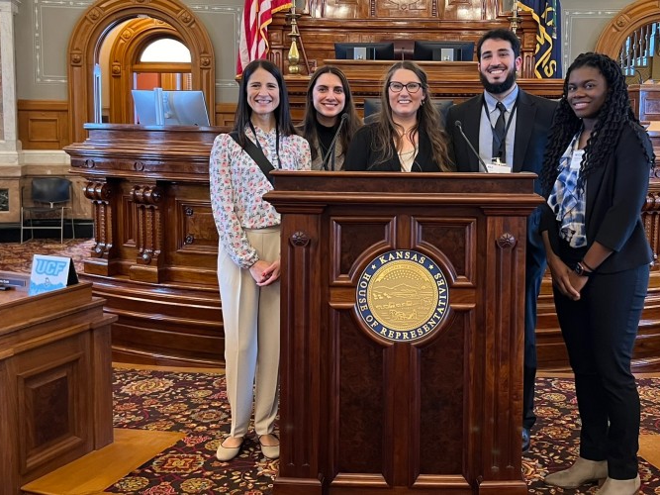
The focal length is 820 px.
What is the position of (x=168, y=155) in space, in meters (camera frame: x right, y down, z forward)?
(-0.98, -0.56, 5.12)

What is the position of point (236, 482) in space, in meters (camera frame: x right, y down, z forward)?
(-0.34, 0.87, 3.10)

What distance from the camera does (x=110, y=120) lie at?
46.2 ft

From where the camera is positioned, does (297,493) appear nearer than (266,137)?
Yes

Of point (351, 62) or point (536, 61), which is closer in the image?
point (351, 62)

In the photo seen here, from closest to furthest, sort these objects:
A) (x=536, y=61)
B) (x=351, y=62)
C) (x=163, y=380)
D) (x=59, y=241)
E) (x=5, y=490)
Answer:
1. (x=5, y=490)
2. (x=163, y=380)
3. (x=351, y=62)
4. (x=536, y=61)
5. (x=59, y=241)

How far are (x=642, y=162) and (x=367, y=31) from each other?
24.0 feet

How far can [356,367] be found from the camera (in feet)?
8.20

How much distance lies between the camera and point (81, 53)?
11.1 m

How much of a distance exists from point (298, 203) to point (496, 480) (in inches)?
40.3

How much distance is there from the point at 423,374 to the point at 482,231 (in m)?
0.47

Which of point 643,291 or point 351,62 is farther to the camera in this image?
point 351,62

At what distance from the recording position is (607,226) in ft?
8.55

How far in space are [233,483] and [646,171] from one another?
72.6 inches

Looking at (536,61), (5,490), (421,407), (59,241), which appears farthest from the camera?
(59,241)

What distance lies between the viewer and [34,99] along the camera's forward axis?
36.8 feet

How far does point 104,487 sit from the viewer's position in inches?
121

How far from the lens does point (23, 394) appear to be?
3015 millimetres

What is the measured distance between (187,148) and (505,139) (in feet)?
8.37

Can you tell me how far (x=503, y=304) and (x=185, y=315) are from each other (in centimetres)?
301

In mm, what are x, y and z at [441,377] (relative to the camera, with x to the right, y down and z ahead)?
(338, 394, 2476)

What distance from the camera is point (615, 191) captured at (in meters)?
2.62

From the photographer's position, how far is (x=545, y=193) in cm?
291
